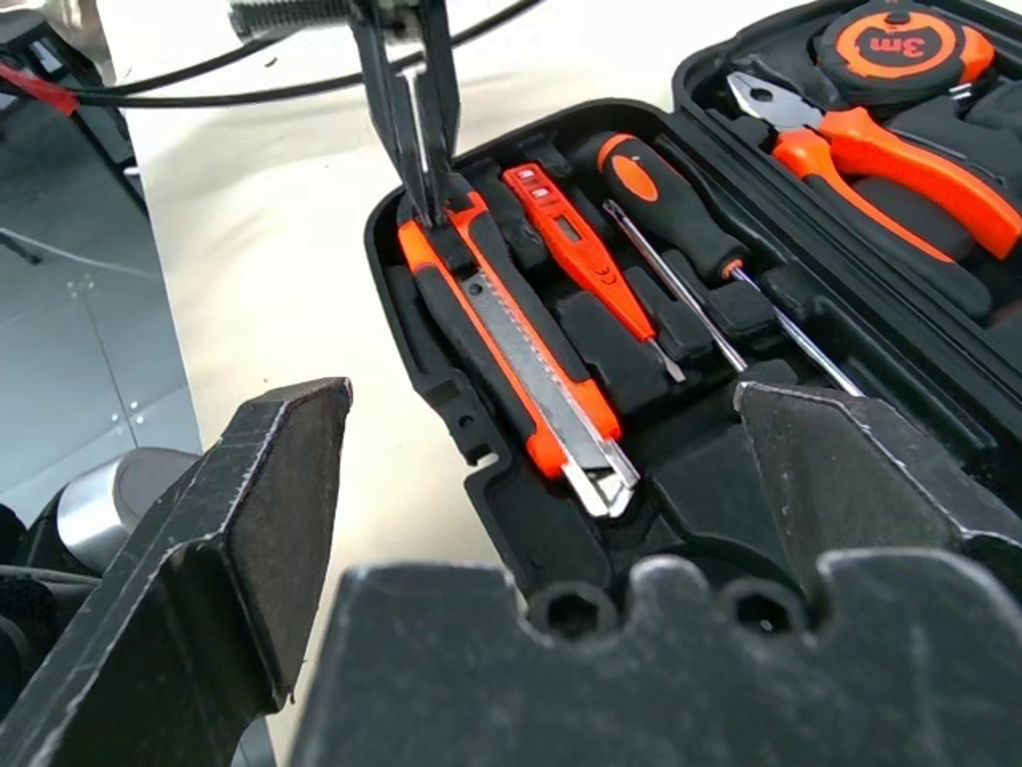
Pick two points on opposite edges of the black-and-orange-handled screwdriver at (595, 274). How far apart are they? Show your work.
True size ≈ 1.6 cm
Edges: (581, 287), (613, 260)
Apparent size = √((613 - 581)² + (287 - 260)²) = 42 px
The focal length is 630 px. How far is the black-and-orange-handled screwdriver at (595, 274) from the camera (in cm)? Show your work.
Distance = focal length · true size / apparent size = 630 · 1.6 / 42 = 24.0 cm
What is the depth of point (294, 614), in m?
0.073
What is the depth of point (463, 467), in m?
0.219
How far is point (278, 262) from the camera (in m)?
0.292
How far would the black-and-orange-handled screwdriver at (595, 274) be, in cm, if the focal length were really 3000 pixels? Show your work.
Distance = focal length · true size / apparent size = 3000 · 1.6 / 42 = 114.3 cm
